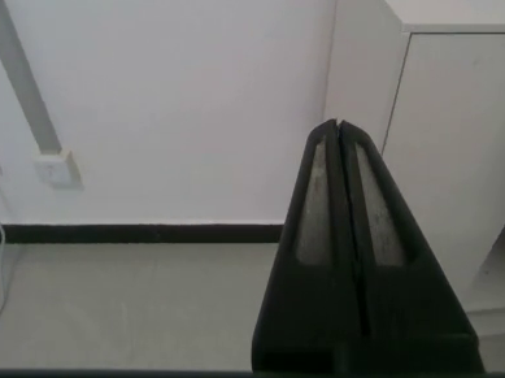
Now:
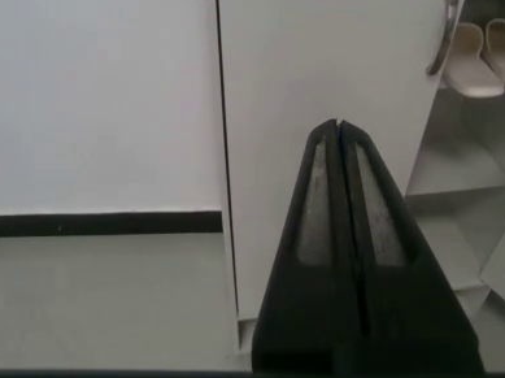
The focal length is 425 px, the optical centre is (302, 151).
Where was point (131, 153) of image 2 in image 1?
[234, 174]
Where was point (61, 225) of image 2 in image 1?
[162, 234]
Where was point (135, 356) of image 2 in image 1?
[239, 355]
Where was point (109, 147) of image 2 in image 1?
[216, 168]
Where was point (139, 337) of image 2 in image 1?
[240, 338]
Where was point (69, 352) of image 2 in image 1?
[181, 350]
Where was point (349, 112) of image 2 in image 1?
[479, 163]
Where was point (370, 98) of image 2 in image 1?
[498, 152]
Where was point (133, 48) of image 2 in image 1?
[252, 86]
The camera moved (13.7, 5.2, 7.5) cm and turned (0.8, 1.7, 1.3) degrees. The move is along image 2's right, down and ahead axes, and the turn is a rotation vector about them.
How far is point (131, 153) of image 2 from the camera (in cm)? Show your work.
Match in image 1: (234, 174)
Lens distortion: small
With the camera's turn undone = (234, 174) rotated by (-0.8, -1.7, -1.3) degrees = (222, 182)
Parallax in x = 222 - 131 = 91 px
Pixels from centre = 222 - 302 = -80 px
Depth = (focal length * move right - pixels from centre * move ahead) / parallax = (425 * 13.7 - (-80) * 7.5) / 91 = (5822.5 - (-600)) / 91 = 6422.5 / 91 = 70.6 cm
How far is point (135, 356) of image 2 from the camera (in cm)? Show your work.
Match in image 1: (239, 355)
Lens distortion: small
With the camera's turn undone = (239, 355) rotated by (-0.8, -1.7, -1.3) degrees = (230, 365)
Parallax in x = 230 - 135 = 95 px
Pixels from centre = 230 - 302 = -72 px
Depth = (focal length * move right - pixels from centre * move ahead) / parallax = (425 * 13.7 - (-72) * 7.5) / 95 = (5822.5 - (-540)) / 95 = 6362.5 / 95 = 67.0 cm
